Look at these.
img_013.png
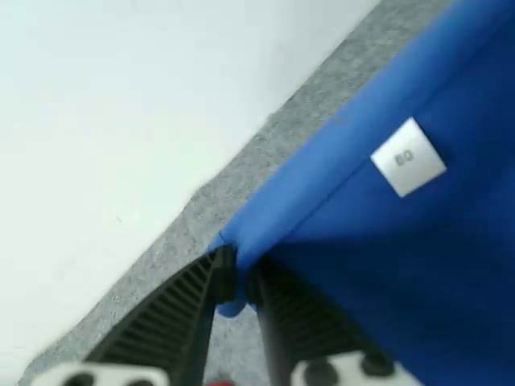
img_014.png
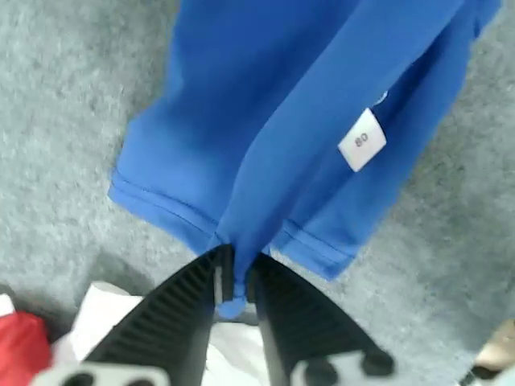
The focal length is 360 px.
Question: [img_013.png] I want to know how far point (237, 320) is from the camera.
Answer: ~0.295 m

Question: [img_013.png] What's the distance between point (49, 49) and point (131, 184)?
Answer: ~0.138 m

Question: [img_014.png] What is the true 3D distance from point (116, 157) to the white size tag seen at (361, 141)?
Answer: ~0.132 m

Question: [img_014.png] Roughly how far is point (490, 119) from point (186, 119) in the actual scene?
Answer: ~0.154 m

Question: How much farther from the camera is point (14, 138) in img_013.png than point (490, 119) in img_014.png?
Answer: 0.092 m

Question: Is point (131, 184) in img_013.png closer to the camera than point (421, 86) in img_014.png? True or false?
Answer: False

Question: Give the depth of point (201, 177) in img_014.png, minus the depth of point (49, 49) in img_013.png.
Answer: -0.047 m

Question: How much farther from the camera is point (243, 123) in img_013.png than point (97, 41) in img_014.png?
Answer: 0.170 m

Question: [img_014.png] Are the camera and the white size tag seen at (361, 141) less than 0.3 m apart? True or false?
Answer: True

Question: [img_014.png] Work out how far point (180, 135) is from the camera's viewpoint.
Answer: ~0.190 m

